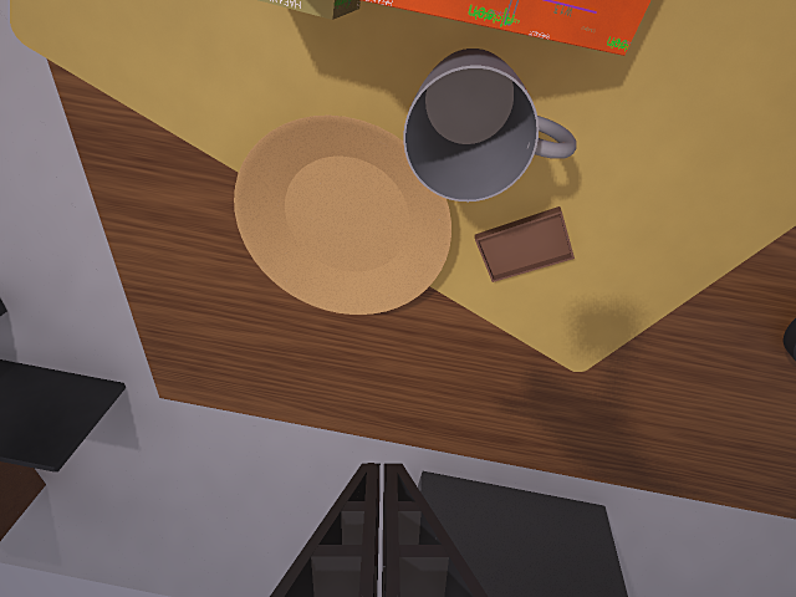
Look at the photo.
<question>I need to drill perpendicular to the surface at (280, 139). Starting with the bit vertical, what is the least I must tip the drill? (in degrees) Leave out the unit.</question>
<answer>30</answer>
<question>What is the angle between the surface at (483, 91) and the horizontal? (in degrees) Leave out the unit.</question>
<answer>0</answer>
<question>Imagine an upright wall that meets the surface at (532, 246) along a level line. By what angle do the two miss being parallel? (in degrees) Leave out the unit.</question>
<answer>90</answer>
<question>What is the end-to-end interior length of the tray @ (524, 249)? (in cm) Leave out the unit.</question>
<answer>8</answer>
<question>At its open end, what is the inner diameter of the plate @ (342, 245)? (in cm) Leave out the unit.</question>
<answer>20</answer>
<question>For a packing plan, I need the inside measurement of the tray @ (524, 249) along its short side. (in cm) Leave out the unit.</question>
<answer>5</answer>
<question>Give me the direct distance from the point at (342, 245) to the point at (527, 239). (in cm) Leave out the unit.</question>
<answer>18</answer>
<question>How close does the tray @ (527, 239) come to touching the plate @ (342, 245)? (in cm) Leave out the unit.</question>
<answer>3</answer>
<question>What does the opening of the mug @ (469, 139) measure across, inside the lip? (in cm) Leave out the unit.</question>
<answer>8</answer>
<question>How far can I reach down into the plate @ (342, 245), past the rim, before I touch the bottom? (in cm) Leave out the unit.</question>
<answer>2</answer>
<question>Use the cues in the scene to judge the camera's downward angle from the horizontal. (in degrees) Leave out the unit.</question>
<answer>52</answer>
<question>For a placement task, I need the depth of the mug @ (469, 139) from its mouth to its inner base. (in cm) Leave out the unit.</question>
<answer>10</answer>
